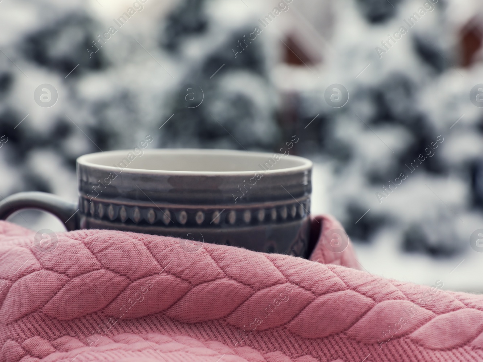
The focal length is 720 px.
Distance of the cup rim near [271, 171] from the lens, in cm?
Close to 30.5 centimeters.
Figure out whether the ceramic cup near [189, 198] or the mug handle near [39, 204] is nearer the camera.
Closer: the ceramic cup
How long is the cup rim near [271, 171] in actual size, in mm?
Approximately 107 millimeters.
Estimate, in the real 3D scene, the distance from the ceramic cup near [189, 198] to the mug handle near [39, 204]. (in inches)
approx 3.5 inches
